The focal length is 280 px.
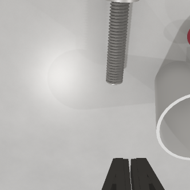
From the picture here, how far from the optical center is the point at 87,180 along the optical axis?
43.3cm

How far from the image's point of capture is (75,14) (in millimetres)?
309

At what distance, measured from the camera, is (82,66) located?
0.34 meters

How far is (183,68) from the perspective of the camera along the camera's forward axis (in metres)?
0.30

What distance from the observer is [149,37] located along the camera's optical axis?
318mm

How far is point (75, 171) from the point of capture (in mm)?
425

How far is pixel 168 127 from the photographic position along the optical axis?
0.30 m

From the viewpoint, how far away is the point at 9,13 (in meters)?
0.31

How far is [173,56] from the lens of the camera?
0.33 meters

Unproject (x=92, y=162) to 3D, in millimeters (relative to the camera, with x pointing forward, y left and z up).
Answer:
(414, 4, -98)
